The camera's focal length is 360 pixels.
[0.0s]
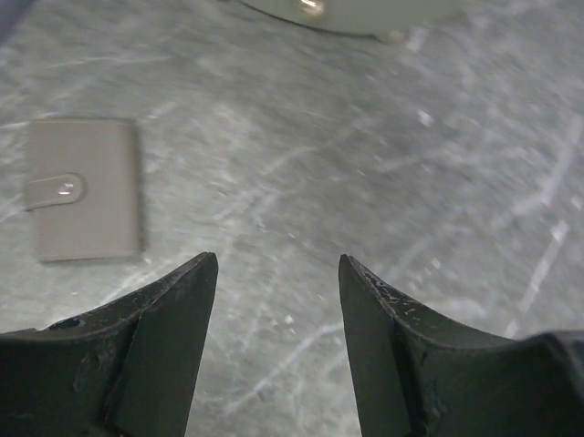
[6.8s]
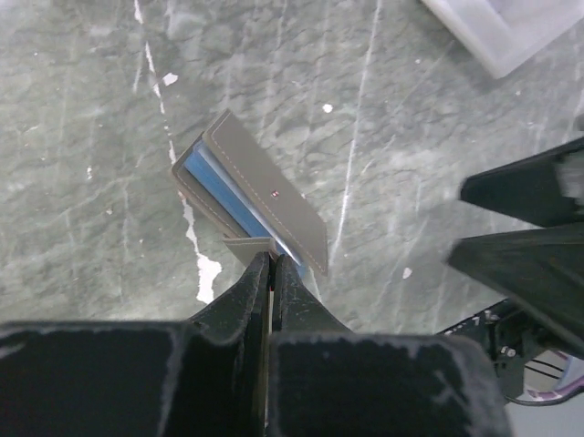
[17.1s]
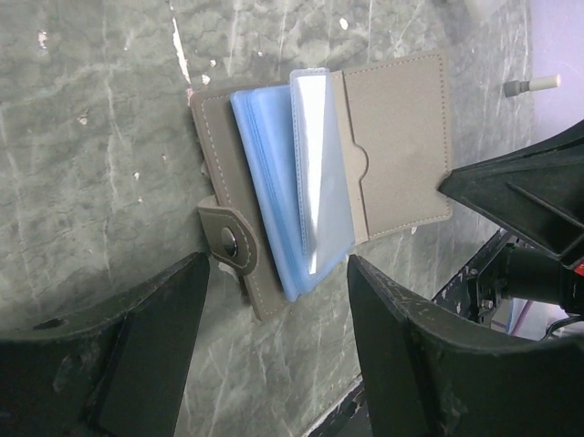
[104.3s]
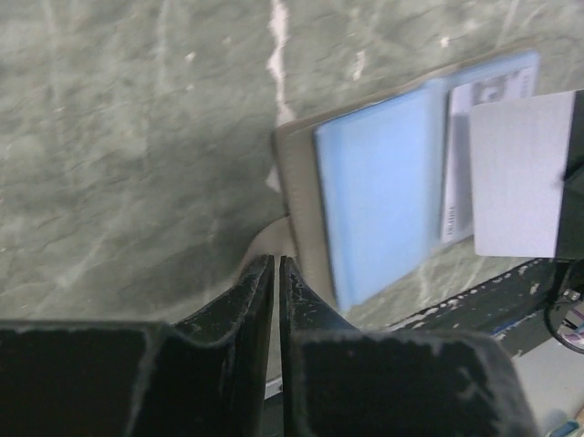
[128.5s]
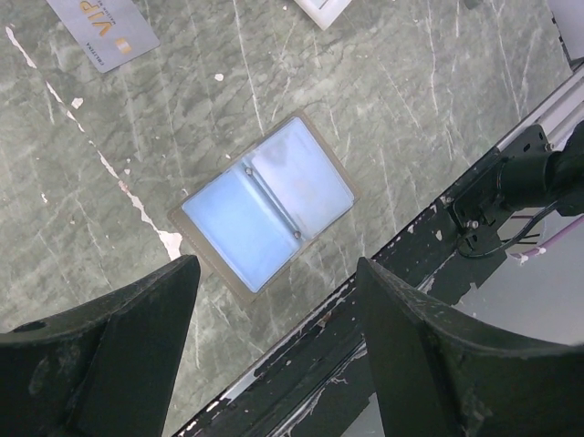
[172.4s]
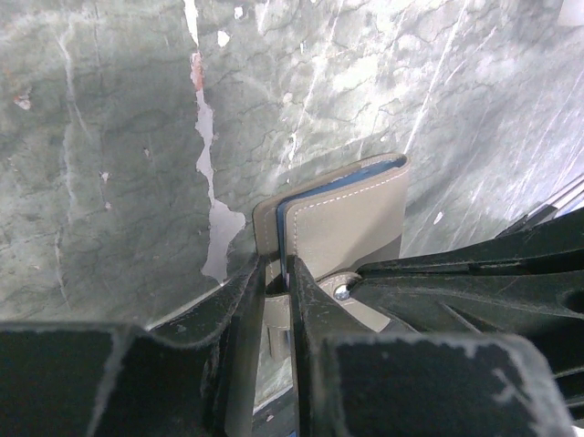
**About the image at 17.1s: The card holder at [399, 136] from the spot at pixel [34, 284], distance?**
18.5 cm

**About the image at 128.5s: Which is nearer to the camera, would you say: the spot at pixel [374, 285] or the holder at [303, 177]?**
The spot at pixel [374, 285]

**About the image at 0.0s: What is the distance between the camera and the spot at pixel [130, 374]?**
7.8 cm

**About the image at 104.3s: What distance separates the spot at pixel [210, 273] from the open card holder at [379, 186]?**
8.2 cm

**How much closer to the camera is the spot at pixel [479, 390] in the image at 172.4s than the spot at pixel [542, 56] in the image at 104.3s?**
16.6 cm

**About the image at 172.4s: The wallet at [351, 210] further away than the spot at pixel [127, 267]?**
Yes

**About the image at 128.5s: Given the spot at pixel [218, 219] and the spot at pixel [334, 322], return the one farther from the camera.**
The spot at pixel [334, 322]

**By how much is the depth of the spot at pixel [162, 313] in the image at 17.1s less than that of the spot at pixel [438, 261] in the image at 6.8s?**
23.3 cm

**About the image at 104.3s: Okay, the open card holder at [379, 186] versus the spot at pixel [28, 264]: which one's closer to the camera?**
The spot at pixel [28, 264]

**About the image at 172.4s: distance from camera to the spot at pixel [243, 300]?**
9.6 cm

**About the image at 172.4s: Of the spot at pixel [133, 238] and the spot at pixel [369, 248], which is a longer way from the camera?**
The spot at pixel [369, 248]

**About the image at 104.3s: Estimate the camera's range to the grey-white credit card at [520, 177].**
15.5 cm

